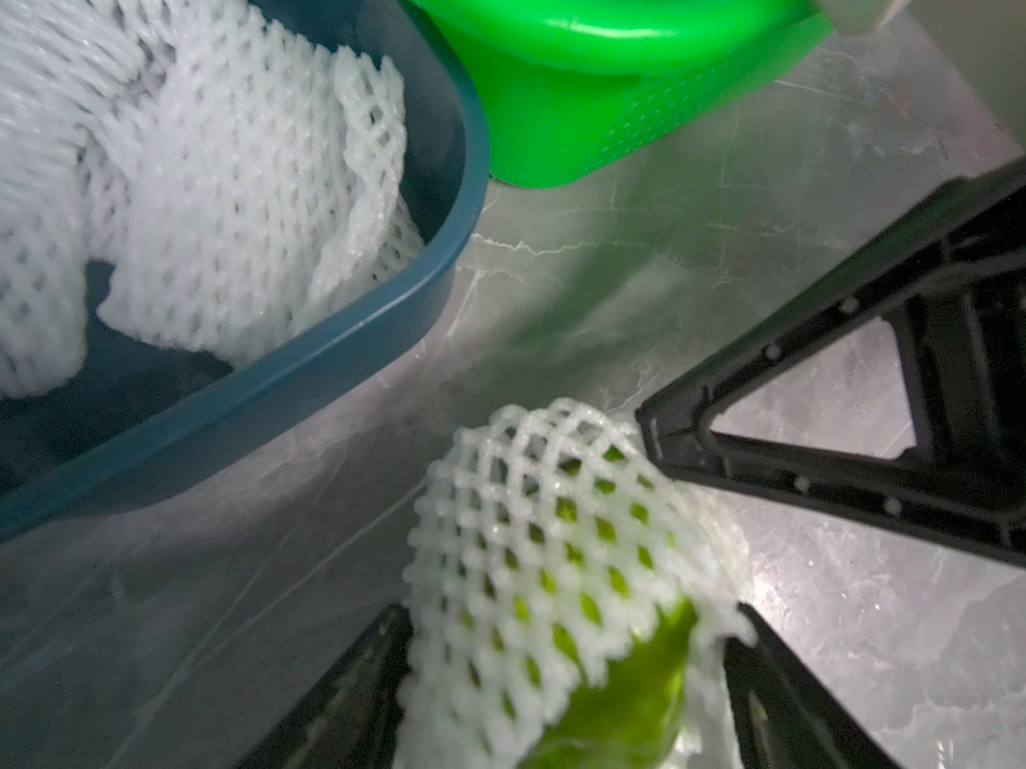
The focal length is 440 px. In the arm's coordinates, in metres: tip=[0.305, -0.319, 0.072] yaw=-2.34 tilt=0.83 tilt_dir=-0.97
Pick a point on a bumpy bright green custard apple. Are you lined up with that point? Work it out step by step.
Bumpy bright green custard apple: pixel (573, 574)
Going straight down, the gripper lands at: (576, 626)
Error right in the image ≈ -0.005 m
Error up in the image ≈ 0.011 m
Image right, in the arm's axes = (cos(yaw), sin(yaw)) = (cos(-2.34), sin(-2.34)) = (-0.696, -0.718)
Image up, in the arm's axes = (-sin(yaw), cos(yaw)) = (0.718, -0.696)
Move = error right × image right + error up × image up = -0.005 × (-0.696, -0.718) + 0.011 × (0.718, -0.696) = (0.011, -0.004) m
Goal = tip + move = (0.305, -0.319) + (0.011, -0.004) = (0.316, -0.323) m
Length of the move = √(0.011² + (-0.004)²) = 0.012 m
Lined up (within 0.02 m)? 0.012 < 0.02, so yes
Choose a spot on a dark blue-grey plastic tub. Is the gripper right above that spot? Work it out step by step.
Dark blue-grey plastic tub: pixel (145, 386)
Going straight down, the gripper lands at: (576, 626)
Error right in the image ≈ -0.125 m
Error up in the image ≈ 0.059 m
Image right, in the arm's axes = (cos(yaw), sin(yaw)) = (cos(-2.34), sin(-2.34)) = (-0.696, -0.718)
Image up, in the arm's axes = (-sin(yaw), cos(yaw)) = (0.718, -0.696)
Move = error right × image right + error up × image up = -0.125 × (-0.696, -0.718) + 0.059 × (0.718, -0.696) = (0.129, 0.049) m
Goal = tip + move = (0.305, -0.319) + (0.129, 0.049) = (0.434, -0.270) m
Length of the move = √(0.129² + 0.049²) = 0.138 m
Lined up (within 0.02 m)? 0.138 ≥ 0.02, so no
